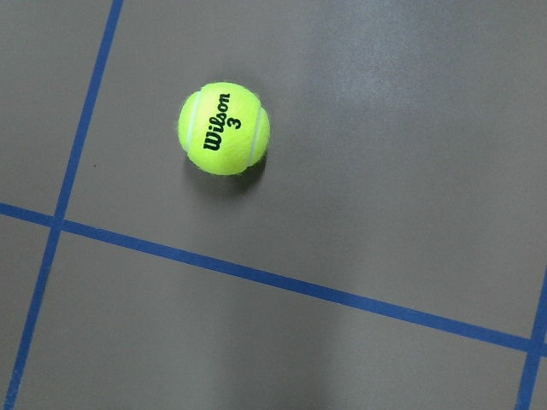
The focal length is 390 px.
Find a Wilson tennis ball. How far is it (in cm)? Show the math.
Position in the image: (223, 120)
Edge pixels: (198, 90), (249, 166)
Span in the image = sqrt((249 - 198)^2 + (166 - 90)^2) = 92 px
Physical span: about 6.5 cm
Depth = focal length * physical span / span in the image = 390 * 6.5 / 92 = 27.6 cm
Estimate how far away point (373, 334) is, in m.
0.313
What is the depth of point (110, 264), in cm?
34.3
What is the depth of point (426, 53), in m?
0.321
